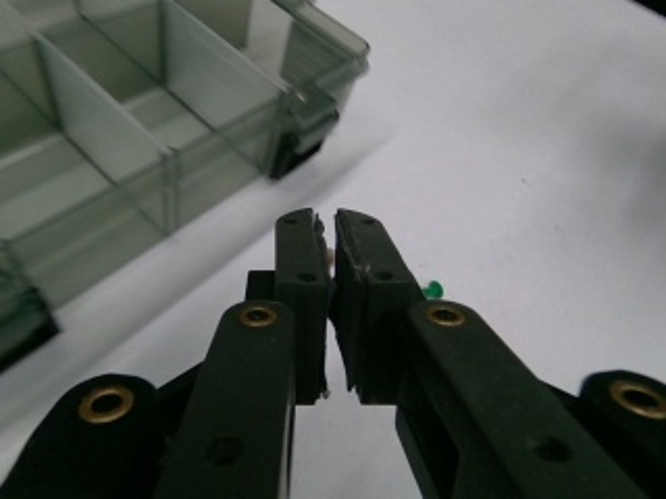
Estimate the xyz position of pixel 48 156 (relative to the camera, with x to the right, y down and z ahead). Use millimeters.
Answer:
(-105, -34, 158)

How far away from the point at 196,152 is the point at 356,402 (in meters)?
0.091

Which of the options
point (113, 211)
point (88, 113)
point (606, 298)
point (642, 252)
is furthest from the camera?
point (642, 252)

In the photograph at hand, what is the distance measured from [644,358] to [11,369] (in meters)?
0.223

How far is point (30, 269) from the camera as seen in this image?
0.104 meters

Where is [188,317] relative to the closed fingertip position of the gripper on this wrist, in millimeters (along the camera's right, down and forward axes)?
(-42, 26, 35)

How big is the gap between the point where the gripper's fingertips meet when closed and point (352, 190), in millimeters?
88

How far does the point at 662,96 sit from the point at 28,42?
0.364 m

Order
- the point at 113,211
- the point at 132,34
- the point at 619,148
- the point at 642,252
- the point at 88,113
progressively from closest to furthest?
the point at 113,211
the point at 88,113
the point at 132,34
the point at 642,252
the point at 619,148

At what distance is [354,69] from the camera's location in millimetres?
174

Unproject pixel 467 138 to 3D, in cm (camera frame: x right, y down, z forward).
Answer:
(6.7, -5.6, 23.4)

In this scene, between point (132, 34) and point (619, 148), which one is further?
point (619, 148)

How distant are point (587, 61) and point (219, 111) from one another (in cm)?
26.7

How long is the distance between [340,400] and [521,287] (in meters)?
0.093

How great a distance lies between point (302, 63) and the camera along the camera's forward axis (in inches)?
7.81

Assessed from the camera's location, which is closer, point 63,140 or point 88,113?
point 88,113

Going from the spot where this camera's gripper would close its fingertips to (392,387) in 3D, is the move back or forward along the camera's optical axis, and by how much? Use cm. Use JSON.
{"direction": "back", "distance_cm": 3.7}

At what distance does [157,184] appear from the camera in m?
0.123

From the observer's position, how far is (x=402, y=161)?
21.1 centimetres

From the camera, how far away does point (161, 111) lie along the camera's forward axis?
18.5cm

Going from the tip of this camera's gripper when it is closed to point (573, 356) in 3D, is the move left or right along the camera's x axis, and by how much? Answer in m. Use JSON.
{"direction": "right", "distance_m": 0.095}

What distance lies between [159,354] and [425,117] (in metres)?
0.172

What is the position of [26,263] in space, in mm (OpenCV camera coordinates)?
(-73, 3, 102)

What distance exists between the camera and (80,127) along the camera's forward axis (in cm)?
15.1

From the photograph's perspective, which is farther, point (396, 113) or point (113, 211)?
point (396, 113)

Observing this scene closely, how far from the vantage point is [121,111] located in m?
0.126

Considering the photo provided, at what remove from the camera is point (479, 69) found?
27.3 cm
